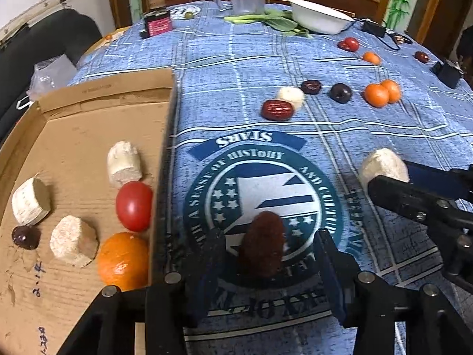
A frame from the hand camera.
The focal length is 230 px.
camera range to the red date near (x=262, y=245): 129 mm
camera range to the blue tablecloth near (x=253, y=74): 263 mm
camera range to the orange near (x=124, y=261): 91 mm
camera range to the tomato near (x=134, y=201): 117 mm
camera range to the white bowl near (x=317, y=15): 361 mm
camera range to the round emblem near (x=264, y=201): 166 mm
